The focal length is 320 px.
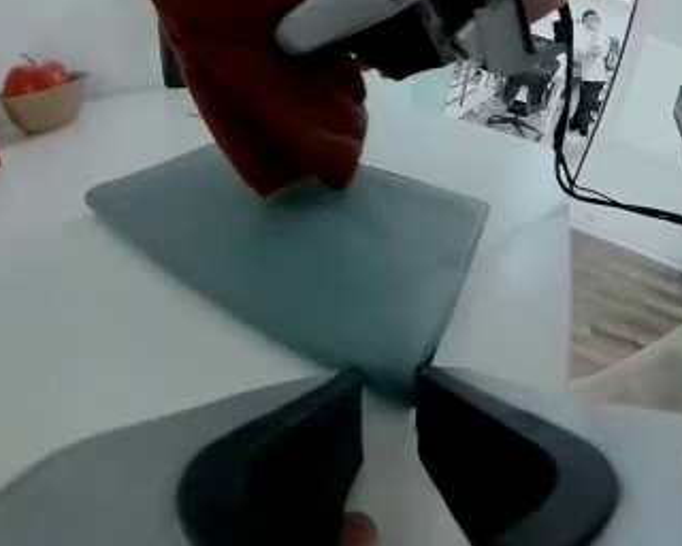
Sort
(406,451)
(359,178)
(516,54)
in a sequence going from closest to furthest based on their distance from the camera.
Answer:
1. (406,451)
2. (516,54)
3. (359,178)

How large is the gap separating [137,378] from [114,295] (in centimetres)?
4.9

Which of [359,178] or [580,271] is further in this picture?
[580,271]

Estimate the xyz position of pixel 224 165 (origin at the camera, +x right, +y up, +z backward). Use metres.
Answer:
(-0.090, 0.080, -0.232)

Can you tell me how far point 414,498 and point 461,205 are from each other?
18.8 centimetres

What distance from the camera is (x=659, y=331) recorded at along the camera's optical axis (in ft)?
4.33

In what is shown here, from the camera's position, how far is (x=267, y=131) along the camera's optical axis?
0.17 m

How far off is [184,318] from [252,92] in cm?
11.4

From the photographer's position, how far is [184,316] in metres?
0.14

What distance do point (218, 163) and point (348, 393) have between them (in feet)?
0.67

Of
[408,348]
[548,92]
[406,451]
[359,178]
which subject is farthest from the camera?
[548,92]

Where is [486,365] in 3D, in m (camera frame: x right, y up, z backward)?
(0.061, -0.041, -0.128)

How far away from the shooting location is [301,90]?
15.9 centimetres

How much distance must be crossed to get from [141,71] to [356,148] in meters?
0.47

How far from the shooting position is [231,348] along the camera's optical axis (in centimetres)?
12.7

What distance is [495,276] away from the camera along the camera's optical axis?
0.558ft

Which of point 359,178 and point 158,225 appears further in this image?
point 359,178

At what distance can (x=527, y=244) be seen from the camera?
0.20 meters

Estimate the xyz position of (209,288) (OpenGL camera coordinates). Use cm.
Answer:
(-6.0, -0.8, -14.5)

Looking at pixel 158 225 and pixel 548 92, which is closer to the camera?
pixel 158 225

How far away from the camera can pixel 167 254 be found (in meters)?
0.16

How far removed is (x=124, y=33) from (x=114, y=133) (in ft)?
0.81

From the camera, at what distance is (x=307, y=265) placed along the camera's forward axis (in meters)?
0.15
